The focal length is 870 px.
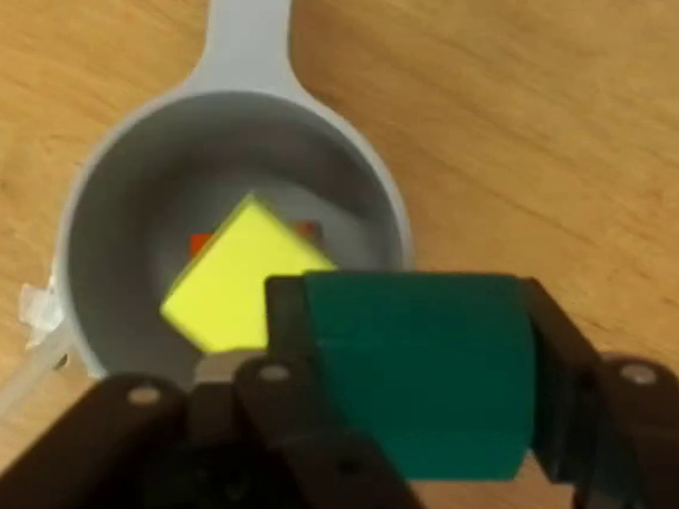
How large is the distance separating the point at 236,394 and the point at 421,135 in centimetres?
15.1

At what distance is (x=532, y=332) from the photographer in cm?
15.0

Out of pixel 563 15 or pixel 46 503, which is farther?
pixel 563 15

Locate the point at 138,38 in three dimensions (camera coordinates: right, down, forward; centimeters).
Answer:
(-6.0, -6.4, 25.2)

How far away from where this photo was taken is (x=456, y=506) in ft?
0.929

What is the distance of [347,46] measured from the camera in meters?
0.251

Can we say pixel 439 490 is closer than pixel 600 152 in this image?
No

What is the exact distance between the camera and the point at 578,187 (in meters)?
0.260

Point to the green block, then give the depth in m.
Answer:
(423,382), 0.145 m

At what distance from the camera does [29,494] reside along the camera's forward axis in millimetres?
96

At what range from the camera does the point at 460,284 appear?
0.153 m

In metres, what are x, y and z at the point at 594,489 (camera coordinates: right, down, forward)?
(0.035, 0.032, 0.125)

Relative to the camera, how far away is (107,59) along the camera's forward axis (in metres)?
0.253

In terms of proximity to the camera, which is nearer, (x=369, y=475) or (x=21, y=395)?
(x=369, y=475)

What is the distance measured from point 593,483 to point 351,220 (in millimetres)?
130

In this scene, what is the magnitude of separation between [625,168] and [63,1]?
170 mm

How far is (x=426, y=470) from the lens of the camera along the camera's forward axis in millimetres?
150

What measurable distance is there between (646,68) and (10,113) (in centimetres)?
18.6
